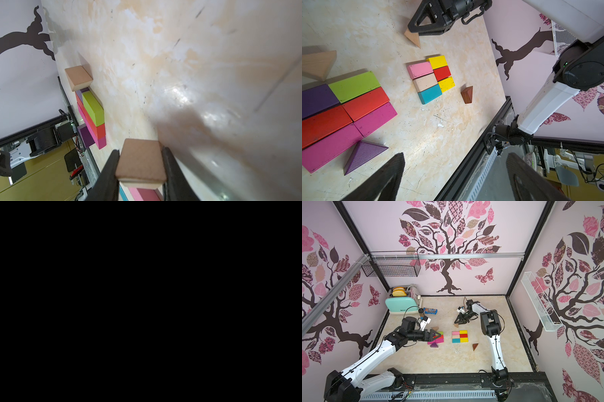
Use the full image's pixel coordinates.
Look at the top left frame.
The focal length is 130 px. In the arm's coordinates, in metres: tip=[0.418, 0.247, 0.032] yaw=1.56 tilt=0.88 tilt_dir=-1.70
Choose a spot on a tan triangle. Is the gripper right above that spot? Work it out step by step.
Tan triangle: pixel (140, 162)
Going straight down, the gripper lands at: (161, 139)
Gap right in the picture ≈ 0.011 m (as if seen from straight overhead; perspective puts the point's pixel left of the landing spot)
Gap up in the picture ≈ 0.011 m (as if seen from straight overhead; perspective puts the point's pixel below the landing spot)
Picture right, in the arm's axes = (cos(yaw), sin(yaw)) = (cos(1.56), sin(1.56)) = (0.011, 1.000)
Picture up, in the arm's axes = (-sin(yaw), cos(yaw)) = (-1.000, 0.011)
Move = gap right × picture right + gap up × picture up = 0.011 × (0.011, 1.000) + 0.011 × (-1.000, 0.011) = (-0.011, 0.011) m
Target = tip + move = (0.418, 0.247) + (-0.011, 0.011) = (0.407, 0.258) m
Length of the move = √((-0.011)² + 0.011²) = 0.016 m
Lined up (within 0.02 m)? 0.016 < 0.02, so yes
